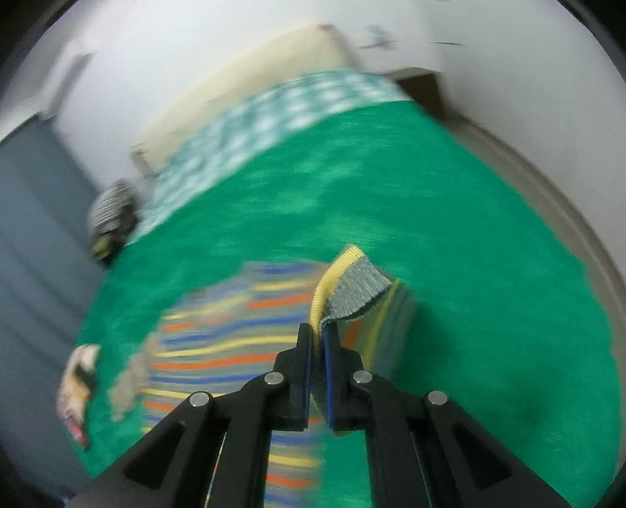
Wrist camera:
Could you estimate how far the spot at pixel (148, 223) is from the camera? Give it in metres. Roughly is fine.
approx. 1.18 metres
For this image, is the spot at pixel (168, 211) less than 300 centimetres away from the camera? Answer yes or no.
yes
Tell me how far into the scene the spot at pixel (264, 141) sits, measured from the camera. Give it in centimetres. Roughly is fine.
approx. 93 centimetres
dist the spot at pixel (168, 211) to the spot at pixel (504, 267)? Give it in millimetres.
approx. 1330 millimetres
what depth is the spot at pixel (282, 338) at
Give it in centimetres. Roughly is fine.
approx. 30 centimetres
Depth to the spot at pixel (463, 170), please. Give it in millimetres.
approx. 332 millimetres
